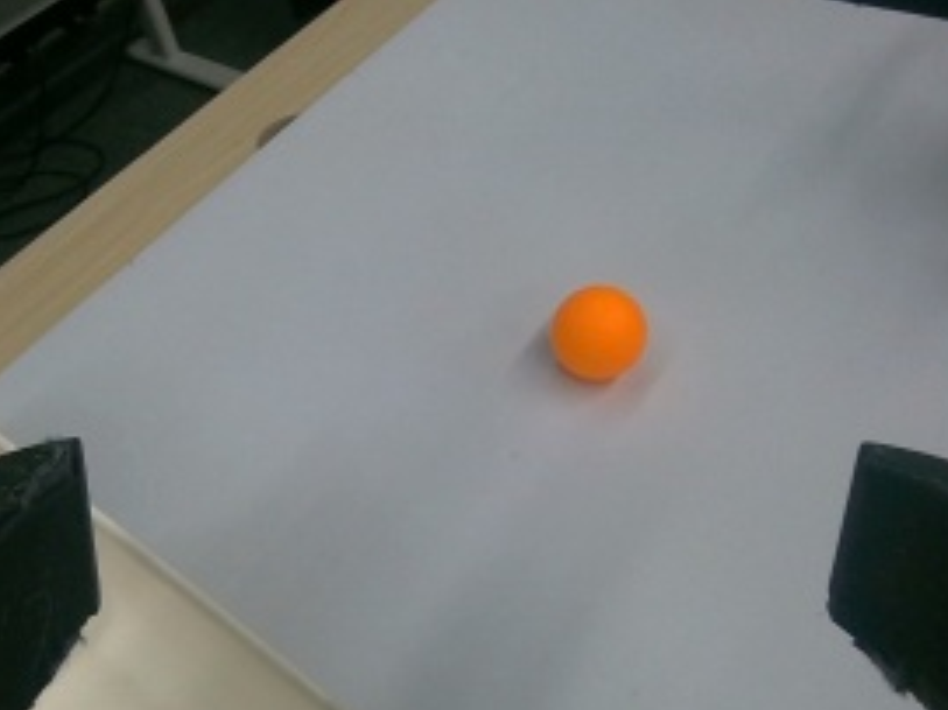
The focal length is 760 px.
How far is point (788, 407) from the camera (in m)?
0.324
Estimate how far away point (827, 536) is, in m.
0.290
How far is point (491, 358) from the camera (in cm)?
36.1
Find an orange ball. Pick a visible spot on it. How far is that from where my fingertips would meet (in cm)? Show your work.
Where the fingertips would meet: pixel (460, 466), depth: about 11.4 cm
Orange ball: pixel (599, 327), depth: about 31.4 cm
Ahead = object depth - fingertip depth = 31.4 - 11.4 = 20.0 cm
Right of the fingertips: about 7.5 cm
Down from the fingertips: about -4.4 cm
Straight-line distance = sqrt(ahead^2 + right^2 + down^2) = sqrt(20.0^2 + 7.5^2 + (-4.4)^2) = 21.8 cm
